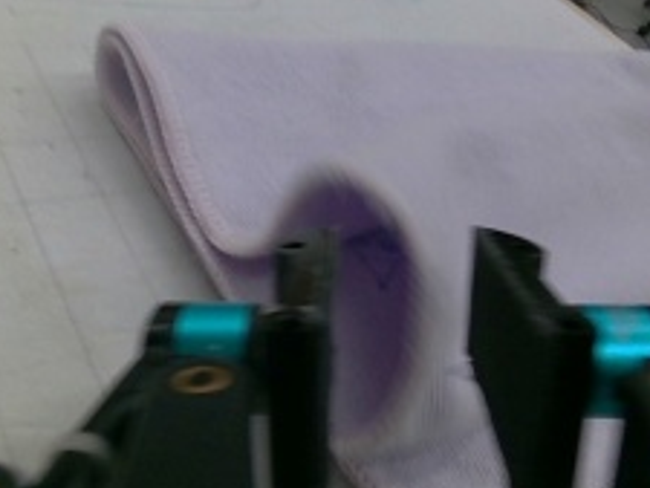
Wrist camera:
How far from the camera would you say the spot at pixel (x=301, y=298) is? Roughly is fine. Don't use digits.
Eight centimetres
If you measured from the camera, how much farther would the spot at pixel (x=157, y=160) be than the spot at pixel (x=547, y=454)? Roughly is fine. Don't use digits.
Ten centimetres
Does the gap between the lens and the spot at pixel (x=4, y=64) exceed 10 centimetres?
Yes
The spot at pixel (x=374, y=249) nearer to the lens than the spot at pixel (x=255, y=290)?
Yes
how far away is the spot at pixel (x=105, y=336) from the camera in this shot
Roughly is fine. Don't use digits.
Fourteen centimetres
